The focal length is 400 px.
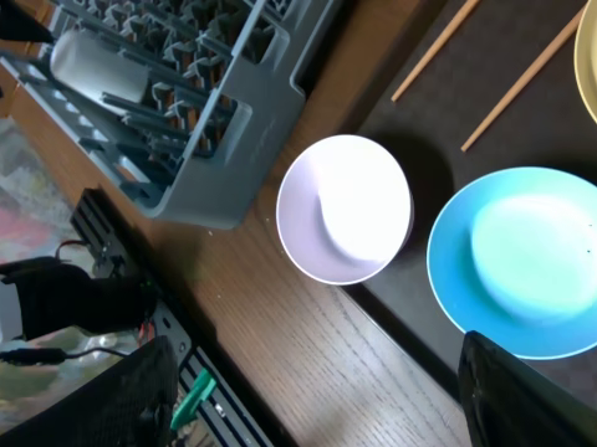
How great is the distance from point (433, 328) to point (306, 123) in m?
0.224

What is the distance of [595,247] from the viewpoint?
0.260 meters

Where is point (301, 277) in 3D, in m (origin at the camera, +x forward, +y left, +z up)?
(0.395, -0.004, -0.053)

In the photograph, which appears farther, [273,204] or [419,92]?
[273,204]

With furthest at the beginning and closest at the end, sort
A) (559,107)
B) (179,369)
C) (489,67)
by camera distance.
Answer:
(179,369) > (489,67) > (559,107)

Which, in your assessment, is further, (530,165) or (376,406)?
(376,406)

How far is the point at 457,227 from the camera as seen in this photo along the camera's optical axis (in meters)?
0.291

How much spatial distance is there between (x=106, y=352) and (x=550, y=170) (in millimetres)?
461

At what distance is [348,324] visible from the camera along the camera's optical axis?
0.364m

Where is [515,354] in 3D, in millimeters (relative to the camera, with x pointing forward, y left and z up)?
(250, -137, -83)

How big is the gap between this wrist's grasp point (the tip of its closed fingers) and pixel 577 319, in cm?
24.4

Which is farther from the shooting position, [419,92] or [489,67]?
[419,92]

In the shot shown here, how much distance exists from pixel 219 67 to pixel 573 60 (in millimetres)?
350

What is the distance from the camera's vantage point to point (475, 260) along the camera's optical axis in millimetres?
302

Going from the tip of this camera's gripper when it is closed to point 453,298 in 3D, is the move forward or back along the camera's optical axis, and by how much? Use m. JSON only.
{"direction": "forward", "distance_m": 0.187}

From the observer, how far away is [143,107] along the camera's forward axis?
0.474 metres

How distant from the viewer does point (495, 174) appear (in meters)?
0.260

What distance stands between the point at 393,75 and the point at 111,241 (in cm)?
40.0

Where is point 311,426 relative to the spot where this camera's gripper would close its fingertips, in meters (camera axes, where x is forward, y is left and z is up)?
(0.285, -0.010, -0.157)

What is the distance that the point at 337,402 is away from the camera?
366 millimetres

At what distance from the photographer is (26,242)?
96.9cm

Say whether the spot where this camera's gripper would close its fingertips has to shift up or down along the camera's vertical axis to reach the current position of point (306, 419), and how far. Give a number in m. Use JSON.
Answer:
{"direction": "down", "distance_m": 0.152}

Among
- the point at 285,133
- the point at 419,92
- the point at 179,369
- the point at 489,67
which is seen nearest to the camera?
the point at 489,67

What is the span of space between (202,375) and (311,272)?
0.191m

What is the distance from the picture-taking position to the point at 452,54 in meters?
0.324

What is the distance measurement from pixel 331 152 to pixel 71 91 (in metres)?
0.434

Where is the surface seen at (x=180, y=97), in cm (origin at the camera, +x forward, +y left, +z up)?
(46.0, 13.3, 14.3)
